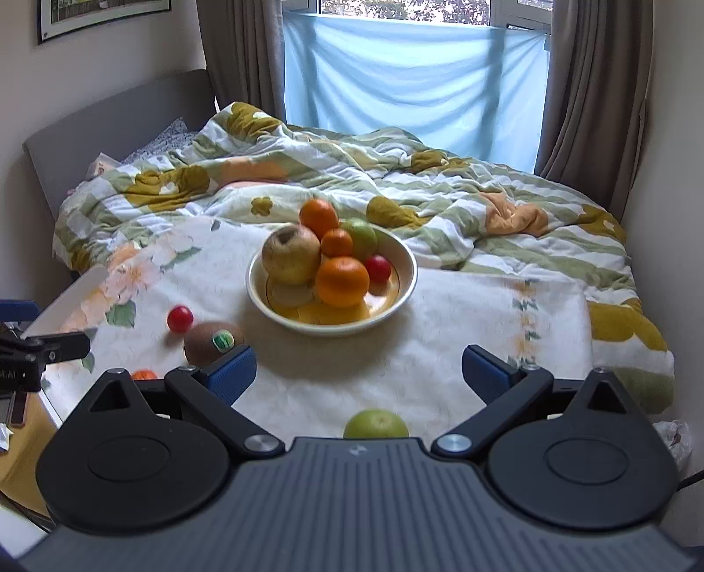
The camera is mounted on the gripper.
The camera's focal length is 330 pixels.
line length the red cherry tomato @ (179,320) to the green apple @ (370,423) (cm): 24
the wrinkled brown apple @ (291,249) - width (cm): 7
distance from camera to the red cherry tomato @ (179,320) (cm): 33
